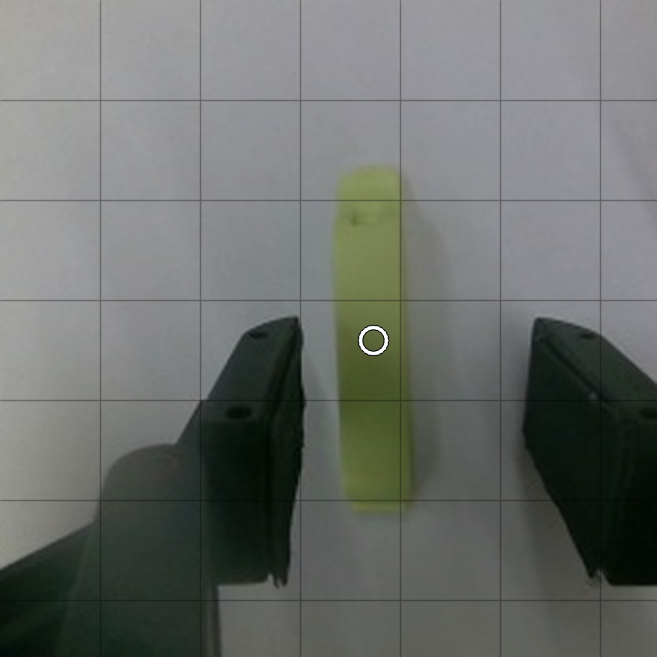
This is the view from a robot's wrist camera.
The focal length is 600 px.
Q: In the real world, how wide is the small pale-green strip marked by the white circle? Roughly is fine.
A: 13 mm
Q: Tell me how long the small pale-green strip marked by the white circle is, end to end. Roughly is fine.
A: 68 mm
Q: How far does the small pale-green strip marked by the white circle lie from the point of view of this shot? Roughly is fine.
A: 111 mm
